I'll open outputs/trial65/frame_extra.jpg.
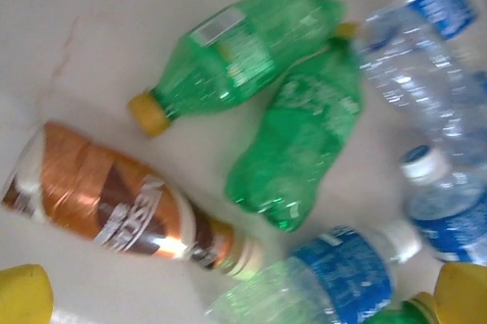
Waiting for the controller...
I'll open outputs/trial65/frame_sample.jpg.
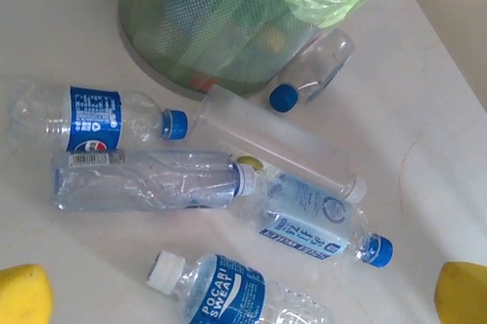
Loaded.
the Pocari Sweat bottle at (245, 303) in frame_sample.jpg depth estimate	0.30 metres
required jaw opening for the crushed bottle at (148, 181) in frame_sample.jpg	0.05 metres
